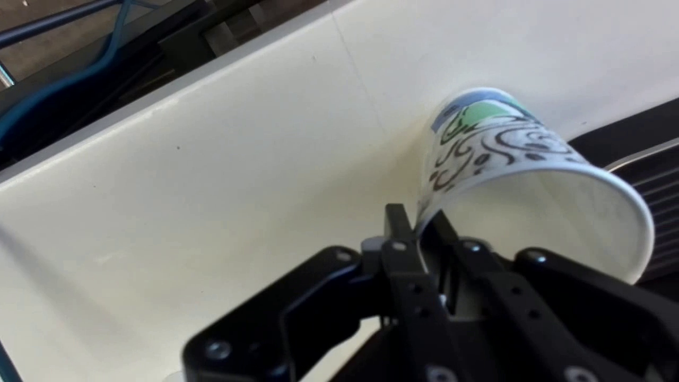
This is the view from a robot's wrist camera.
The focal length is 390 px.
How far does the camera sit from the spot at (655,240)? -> 27.0 centimetres.
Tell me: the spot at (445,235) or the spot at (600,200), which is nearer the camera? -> The spot at (445,235).
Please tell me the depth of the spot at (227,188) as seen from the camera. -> 26.5 centimetres.
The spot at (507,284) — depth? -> 10.0 centimetres.
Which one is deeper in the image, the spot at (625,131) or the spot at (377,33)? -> The spot at (625,131).
